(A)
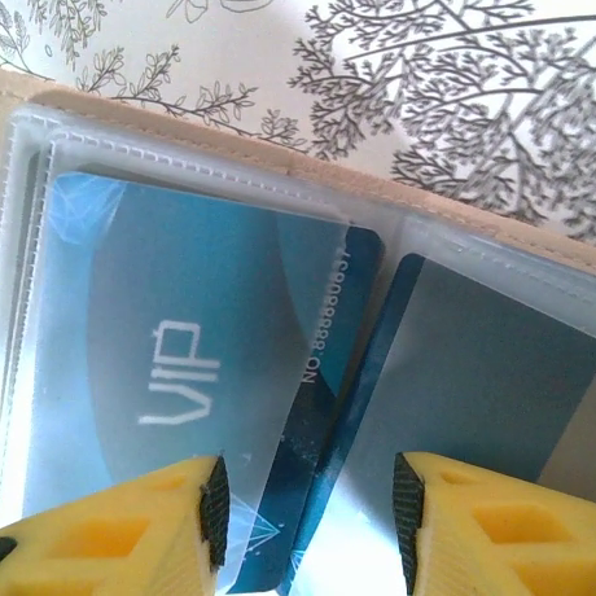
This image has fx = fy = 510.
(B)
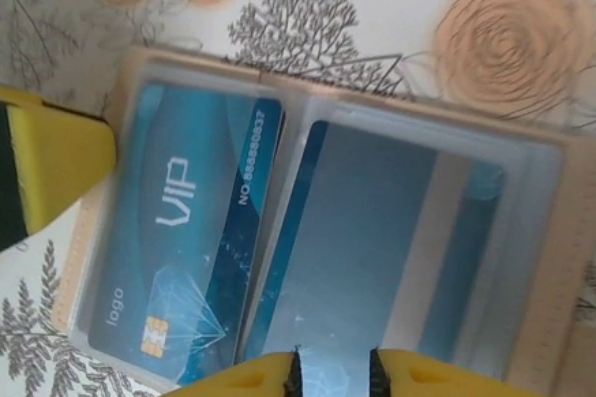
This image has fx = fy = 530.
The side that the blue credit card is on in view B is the left.
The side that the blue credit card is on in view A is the left.
